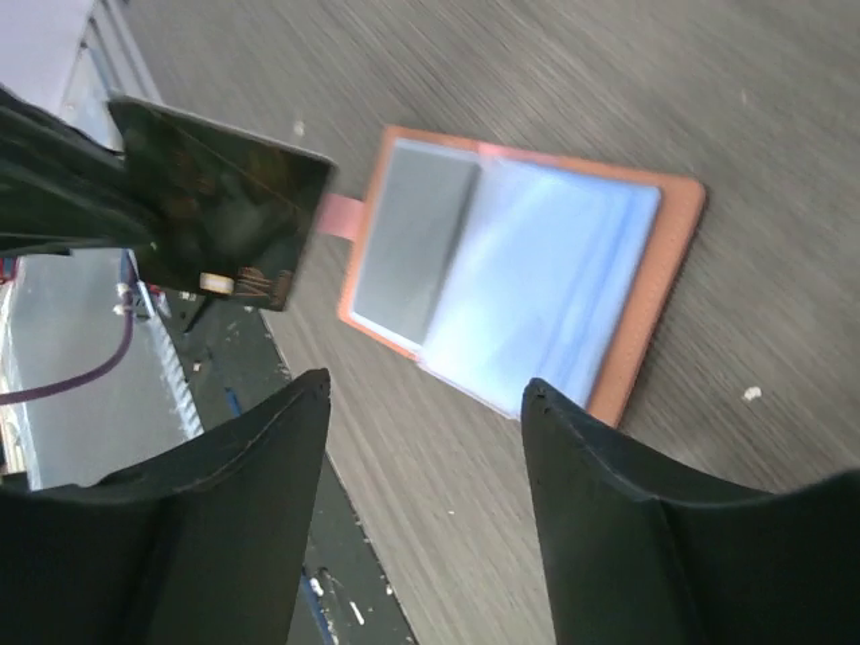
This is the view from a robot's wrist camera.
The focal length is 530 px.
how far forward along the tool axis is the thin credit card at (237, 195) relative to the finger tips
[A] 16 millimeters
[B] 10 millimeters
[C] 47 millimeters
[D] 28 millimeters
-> C
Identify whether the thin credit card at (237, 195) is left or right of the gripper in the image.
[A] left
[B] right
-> A
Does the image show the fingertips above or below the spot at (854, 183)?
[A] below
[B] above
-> A
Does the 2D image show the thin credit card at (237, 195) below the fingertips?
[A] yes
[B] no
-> B
